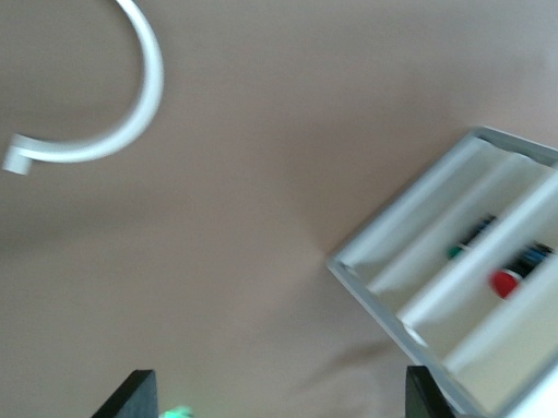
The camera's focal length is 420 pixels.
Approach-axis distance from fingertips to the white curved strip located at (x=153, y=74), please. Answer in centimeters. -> 22.2 cm
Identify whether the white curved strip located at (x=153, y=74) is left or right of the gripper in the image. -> Left
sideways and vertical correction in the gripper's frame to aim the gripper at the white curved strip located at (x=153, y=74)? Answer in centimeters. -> 12.8 cm to the left, 16.9 cm up
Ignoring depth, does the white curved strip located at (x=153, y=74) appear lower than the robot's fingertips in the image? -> No
